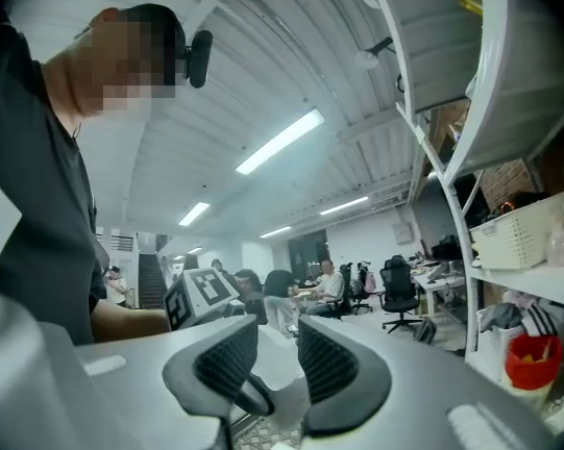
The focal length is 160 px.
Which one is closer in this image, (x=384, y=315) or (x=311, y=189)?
(x=384, y=315)

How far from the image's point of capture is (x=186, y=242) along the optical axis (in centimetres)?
435.2

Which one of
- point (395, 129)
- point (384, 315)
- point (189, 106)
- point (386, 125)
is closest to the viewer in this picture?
point (189, 106)

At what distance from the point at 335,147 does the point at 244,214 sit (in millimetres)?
2856

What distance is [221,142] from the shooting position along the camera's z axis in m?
1.904

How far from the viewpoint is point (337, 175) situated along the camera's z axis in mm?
3055

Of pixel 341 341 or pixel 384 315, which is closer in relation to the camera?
pixel 341 341

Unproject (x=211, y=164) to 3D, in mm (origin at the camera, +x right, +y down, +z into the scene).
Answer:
(-1086, -956, 2250)

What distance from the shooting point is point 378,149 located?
2.362 m

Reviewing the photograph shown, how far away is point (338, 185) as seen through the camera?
344.3cm

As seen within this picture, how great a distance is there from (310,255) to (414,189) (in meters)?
3.097

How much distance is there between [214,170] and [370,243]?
4074 millimetres

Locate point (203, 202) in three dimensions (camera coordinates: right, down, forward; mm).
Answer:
(-1315, -393, 2495)

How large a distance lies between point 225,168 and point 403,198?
448.8 cm

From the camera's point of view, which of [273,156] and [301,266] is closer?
[273,156]

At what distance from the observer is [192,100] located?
1273 millimetres

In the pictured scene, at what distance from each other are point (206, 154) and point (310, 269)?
129.45 inches

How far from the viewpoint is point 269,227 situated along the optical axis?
467.7cm

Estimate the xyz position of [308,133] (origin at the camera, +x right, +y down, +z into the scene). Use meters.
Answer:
(0.355, -1.248, 2.000)

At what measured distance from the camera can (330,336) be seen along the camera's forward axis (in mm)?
66

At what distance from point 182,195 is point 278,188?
6.412 feet

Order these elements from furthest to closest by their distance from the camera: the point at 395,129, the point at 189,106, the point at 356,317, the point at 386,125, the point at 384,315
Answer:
the point at 356,317, the point at 384,315, the point at 395,129, the point at 386,125, the point at 189,106

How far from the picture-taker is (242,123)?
170.4cm
